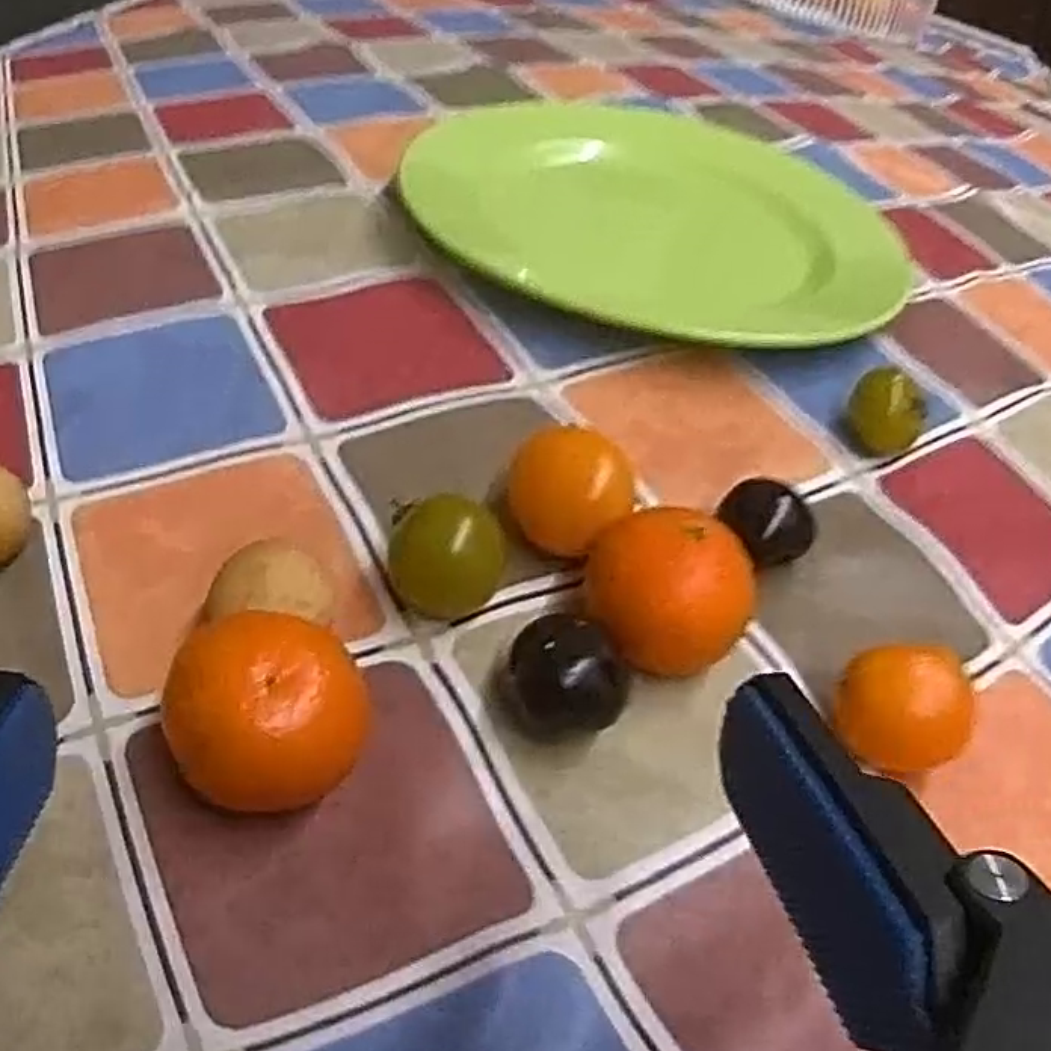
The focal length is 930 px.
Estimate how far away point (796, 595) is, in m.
0.23
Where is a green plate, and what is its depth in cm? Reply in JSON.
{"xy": [663, 222], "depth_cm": 38.3}
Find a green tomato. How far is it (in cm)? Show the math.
Position in the image: (446, 557)
Edges: (431, 616), (461, 496)
Span in pixels = sqrt((461 - 431)^2 + (616 - 496)^2) = 124 px
Physical span: about 2.8 cm
Depth = focal length * physical span / span in pixels = 930 * 2.8 / 124 = 21.0 cm
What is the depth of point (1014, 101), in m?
0.70
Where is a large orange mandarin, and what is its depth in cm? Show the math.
Position in the image: (261, 693)
Edges: (163, 711), (369, 711)
Span in pixels = 369 - 163 = 206 px
Physical span: about 3.8 cm
Depth = focal length * physical span / span in pixels = 930 * 3.8 / 206 = 17.2 cm
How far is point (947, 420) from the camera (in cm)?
29.0
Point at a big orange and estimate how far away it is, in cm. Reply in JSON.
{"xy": [906, 707], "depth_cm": 17.1}
